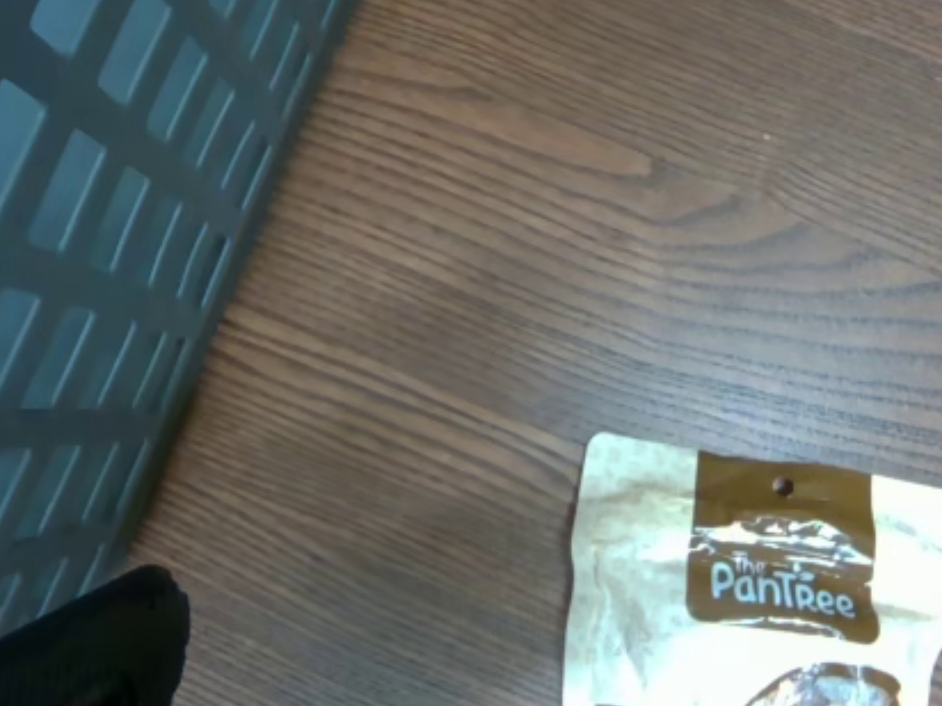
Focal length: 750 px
- fingers to the tan Pantree pouch forward along the approach axis: 0.14 m.
- the tan Pantree pouch L/R of the gripper: Right.
